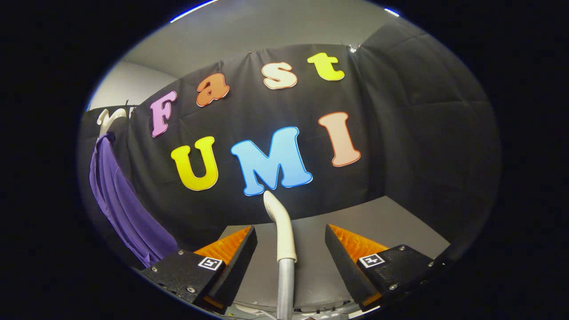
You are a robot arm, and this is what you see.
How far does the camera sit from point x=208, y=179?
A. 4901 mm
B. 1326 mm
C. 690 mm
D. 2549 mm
C
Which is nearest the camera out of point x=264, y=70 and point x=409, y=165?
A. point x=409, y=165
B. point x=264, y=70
A
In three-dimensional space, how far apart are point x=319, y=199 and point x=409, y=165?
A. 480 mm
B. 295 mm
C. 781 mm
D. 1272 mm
A
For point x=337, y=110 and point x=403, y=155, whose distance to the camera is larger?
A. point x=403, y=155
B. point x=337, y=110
B
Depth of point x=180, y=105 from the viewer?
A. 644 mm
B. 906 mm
A
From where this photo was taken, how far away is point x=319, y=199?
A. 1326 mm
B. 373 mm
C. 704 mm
C
